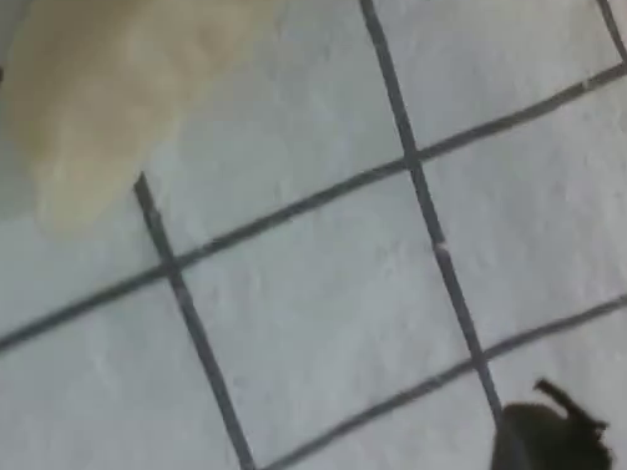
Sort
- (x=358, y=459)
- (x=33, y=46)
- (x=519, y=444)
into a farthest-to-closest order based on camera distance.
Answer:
(x=358, y=459) → (x=33, y=46) → (x=519, y=444)

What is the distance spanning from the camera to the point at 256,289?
0.641ft

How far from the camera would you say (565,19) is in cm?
21.4

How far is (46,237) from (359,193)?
0.184ft

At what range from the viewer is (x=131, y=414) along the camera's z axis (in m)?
0.189

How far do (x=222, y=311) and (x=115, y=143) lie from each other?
34 mm

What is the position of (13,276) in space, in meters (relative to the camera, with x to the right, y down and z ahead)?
(-0.049, 0.007, 0.179)

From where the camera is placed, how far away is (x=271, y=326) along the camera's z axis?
0.646ft

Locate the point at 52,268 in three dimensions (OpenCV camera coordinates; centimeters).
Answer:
(-4.3, 0.6, 18.2)

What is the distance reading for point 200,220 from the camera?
19.1cm

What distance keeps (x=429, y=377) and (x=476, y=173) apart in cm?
3.8

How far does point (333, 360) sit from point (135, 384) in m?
0.036

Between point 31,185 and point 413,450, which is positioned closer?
point 31,185

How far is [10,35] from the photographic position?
0.578 feet

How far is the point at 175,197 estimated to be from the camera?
189 millimetres

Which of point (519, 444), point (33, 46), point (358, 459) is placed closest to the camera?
point (519, 444)

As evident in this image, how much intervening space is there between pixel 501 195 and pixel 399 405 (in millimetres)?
43

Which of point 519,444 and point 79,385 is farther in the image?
point 79,385

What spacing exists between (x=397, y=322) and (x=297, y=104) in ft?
0.143

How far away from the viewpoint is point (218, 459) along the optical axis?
195mm

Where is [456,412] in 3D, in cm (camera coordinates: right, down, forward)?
(2.6, 3.2, 21.2)

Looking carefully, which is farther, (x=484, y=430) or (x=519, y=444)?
(x=484, y=430)

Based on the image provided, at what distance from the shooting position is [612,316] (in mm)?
222
